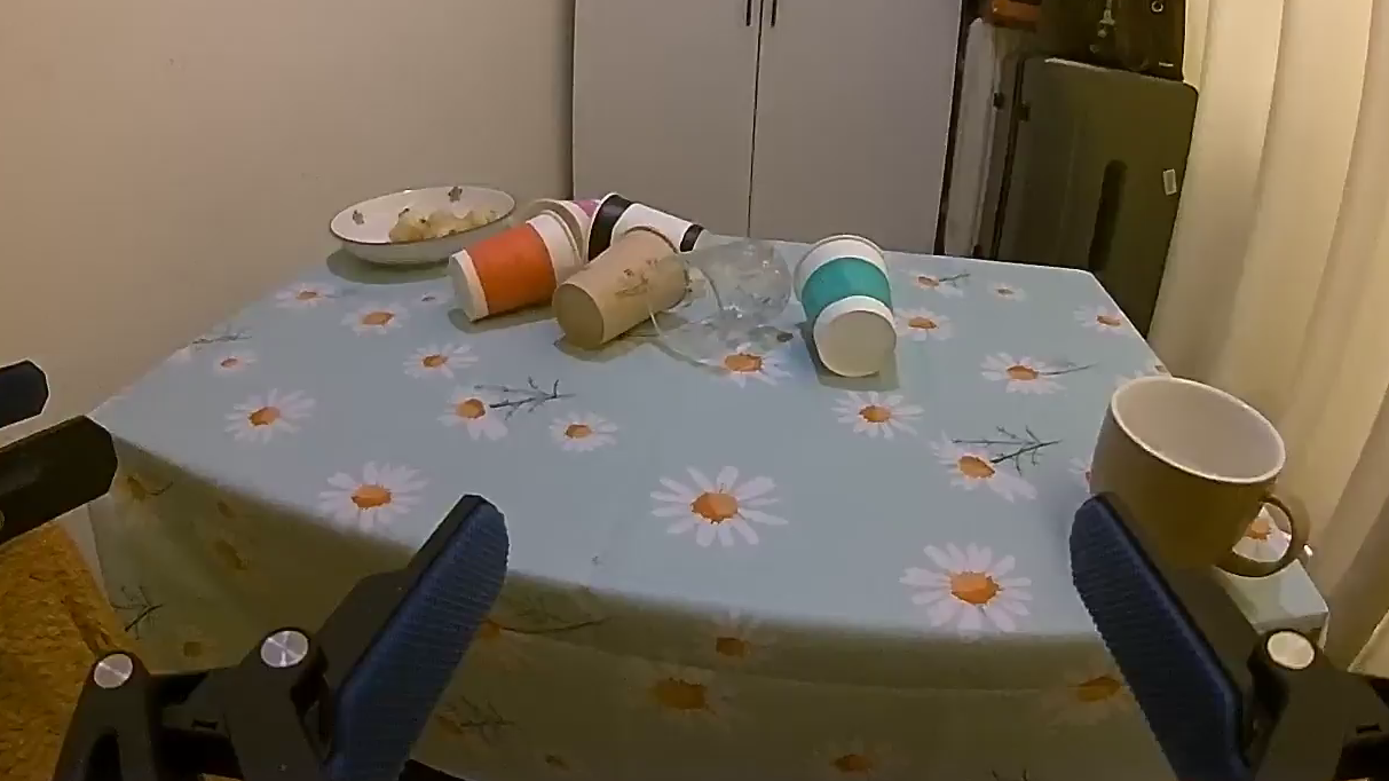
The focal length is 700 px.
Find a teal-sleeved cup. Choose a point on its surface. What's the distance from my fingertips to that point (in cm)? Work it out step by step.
Where the fingertips would meet: at (789, 505), depth: about 12.9 cm
Teal-sleeved cup: at (839, 281), depth: about 48.8 cm
Forward = object depth - fingertip depth = 48.8 - 12.9 = 35.9 cm
Right of the fingertips: about 3.8 cm
Down from the fingertips: about -5.7 cm
Distance = sqrt(forward^2 + right^2 + down^2) = sqrt(35.9^2 + 3.8^2 + (-5.7)^2) = 36.5 cm
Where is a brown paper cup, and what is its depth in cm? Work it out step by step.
Location: (636, 281)
Opposite edges: (558, 320), (677, 254)
Span in the image = sqrt((677 - 558)^2 + (320 - 254)^2) = 136 px
Physical span: about 10.1 cm
Depth = focal length * physical span / span in the image = 700 * 10.1 / 136 = 52.0 cm
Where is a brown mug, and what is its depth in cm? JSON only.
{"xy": [1190, 436], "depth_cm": 33.7}
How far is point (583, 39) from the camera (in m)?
1.746
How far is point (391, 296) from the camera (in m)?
0.550
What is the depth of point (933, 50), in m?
1.683
